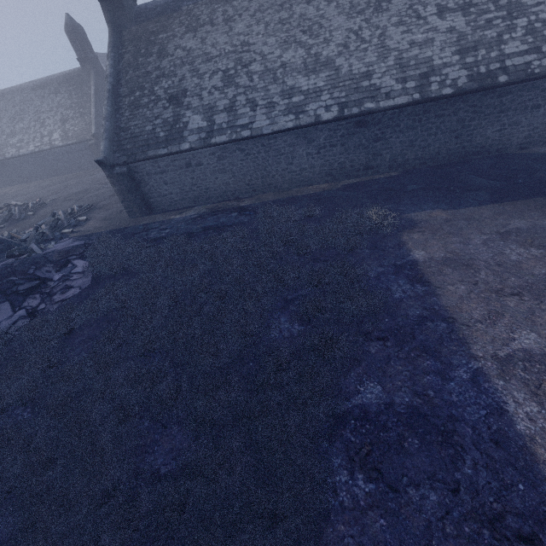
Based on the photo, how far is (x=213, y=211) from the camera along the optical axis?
13867 millimetres

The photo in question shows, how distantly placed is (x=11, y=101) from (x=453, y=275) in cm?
4706

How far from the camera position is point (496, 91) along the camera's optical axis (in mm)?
11078

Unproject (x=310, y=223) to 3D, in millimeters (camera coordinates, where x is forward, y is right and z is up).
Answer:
(10297, 1400, 1850)

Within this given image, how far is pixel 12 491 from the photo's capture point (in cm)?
472

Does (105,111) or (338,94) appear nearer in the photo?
(338,94)

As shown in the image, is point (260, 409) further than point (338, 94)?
No

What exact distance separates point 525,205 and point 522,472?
8.59 m

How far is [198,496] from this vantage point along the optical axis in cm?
410

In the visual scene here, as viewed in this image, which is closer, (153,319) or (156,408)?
(156,408)

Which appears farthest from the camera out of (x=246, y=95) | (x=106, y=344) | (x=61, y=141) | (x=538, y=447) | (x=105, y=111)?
(x=61, y=141)

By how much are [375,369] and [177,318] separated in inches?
203

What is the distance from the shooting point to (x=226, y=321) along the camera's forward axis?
697 centimetres

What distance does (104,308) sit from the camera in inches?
339

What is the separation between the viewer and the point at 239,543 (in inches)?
138

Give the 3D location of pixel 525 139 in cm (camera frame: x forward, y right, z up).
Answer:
(1205, 1112, 589)

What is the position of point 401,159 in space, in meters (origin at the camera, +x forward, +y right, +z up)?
(12.88, 6.06, 5.37)

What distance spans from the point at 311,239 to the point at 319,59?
9101 mm

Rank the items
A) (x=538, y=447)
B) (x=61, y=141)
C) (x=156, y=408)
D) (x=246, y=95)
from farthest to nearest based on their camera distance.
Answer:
(x=61, y=141), (x=246, y=95), (x=156, y=408), (x=538, y=447)

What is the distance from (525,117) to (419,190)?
5685mm

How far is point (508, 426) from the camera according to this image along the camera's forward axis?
435cm

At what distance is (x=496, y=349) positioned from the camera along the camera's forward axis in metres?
5.37

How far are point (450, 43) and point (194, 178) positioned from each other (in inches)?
500
